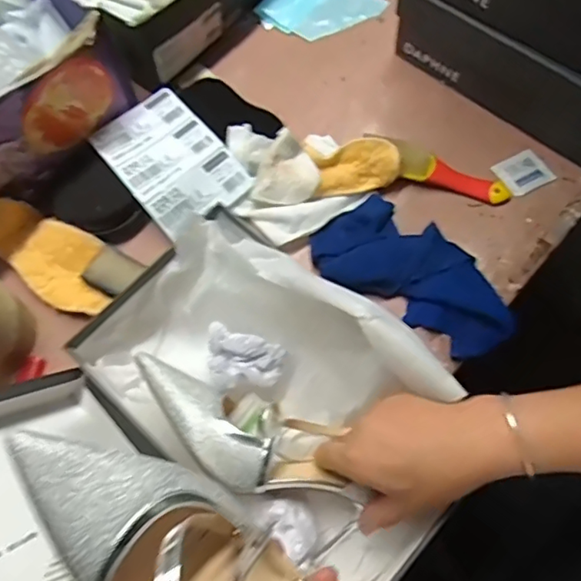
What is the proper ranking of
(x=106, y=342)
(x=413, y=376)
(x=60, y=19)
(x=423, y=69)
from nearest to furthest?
(x=413, y=376), (x=106, y=342), (x=60, y=19), (x=423, y=69)

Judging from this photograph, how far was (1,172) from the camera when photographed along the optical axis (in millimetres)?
538

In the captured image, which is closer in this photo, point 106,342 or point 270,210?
point 106,342

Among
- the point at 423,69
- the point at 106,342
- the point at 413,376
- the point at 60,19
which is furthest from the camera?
the point at 423,69

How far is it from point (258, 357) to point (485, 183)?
11.76 inches

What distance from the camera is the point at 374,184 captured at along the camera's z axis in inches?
22.79

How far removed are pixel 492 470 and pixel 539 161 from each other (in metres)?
0.364

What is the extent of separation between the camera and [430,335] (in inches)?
20.76

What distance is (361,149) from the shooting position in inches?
22.41

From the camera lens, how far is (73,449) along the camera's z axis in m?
0.281

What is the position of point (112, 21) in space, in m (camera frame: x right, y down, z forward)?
(-0.167, -0.253, 0.538)

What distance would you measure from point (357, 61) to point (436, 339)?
339 mm

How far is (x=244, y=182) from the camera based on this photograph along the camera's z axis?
576 millimetres

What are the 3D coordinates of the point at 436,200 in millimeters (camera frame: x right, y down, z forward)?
(147, -91, 579)

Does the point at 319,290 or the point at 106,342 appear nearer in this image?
the point at 319,290

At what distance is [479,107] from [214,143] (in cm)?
28.7

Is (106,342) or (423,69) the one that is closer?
(106,342)

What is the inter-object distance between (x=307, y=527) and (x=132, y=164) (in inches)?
14.89

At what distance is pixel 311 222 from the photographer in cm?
57.4

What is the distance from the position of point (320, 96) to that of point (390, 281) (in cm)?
25.6

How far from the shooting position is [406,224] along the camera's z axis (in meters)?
0.573

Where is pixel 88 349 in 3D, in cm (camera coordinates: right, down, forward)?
(-16.6, 4.8, 47.1)

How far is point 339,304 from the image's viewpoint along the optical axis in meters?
0.417
